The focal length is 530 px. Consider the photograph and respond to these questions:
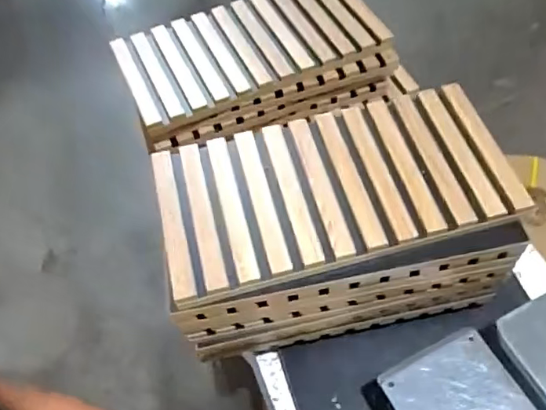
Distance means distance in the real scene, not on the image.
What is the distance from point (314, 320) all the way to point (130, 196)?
1344mm

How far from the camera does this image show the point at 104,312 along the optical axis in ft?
5.467

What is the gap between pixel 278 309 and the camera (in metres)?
0.535

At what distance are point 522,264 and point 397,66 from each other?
1.070 ft

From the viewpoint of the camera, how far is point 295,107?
74.0 cm

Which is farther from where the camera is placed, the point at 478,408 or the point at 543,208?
the point at 543,208

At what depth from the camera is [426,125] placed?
0.584 meters

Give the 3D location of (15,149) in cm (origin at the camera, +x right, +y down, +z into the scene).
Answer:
(-90.6, -19.4, 191.8)

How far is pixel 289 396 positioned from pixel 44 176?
1.546 meters

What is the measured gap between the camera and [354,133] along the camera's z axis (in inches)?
21.92

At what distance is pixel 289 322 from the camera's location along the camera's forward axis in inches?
22.36

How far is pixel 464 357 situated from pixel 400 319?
95 millimetres

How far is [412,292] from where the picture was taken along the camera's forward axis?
1.849 ft

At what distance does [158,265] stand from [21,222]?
528 mm

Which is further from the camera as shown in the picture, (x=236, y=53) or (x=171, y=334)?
(x=171, y=334)

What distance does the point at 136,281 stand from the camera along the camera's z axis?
1.664m

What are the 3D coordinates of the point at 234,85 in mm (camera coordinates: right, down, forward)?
(-50, -156, 701)

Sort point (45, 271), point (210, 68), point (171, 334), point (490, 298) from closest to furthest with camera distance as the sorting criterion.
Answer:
point (490, 298)
point (210, 68)
point (171, 334)
point (45, 271)

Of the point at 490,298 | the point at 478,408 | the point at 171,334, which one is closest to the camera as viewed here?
the point at 478,408

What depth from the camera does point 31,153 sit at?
75.05 inches

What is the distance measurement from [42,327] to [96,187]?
0.491 meters

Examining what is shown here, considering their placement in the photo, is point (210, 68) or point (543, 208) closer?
point (210, 68)

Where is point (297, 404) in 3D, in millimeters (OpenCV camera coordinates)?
(29, 235, 614)
